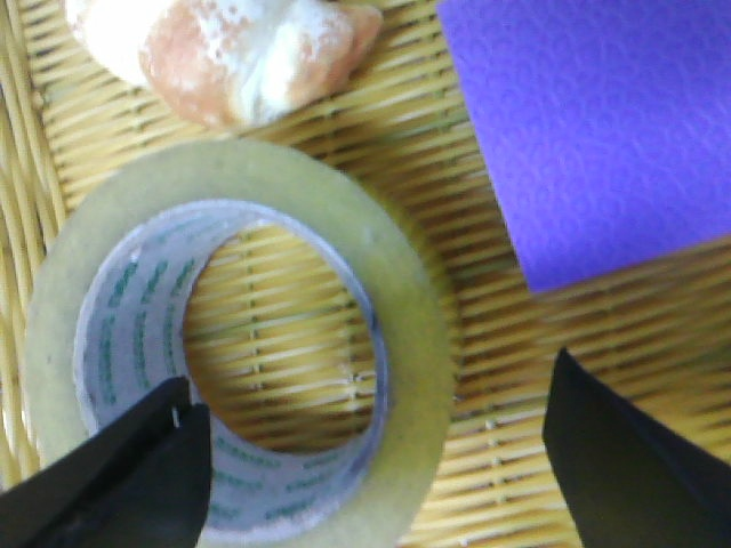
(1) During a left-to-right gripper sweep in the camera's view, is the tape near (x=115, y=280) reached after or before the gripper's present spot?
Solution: Before.
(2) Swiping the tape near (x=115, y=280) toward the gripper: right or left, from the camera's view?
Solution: Right.
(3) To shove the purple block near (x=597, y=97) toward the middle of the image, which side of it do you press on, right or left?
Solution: Right.
